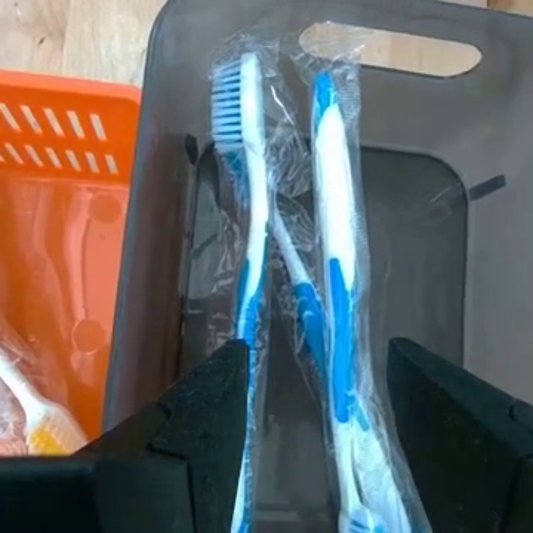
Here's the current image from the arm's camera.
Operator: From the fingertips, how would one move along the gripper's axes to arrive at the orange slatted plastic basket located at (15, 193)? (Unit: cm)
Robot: 11.1cm to the left, 2.0cm up and 9.0cm forward
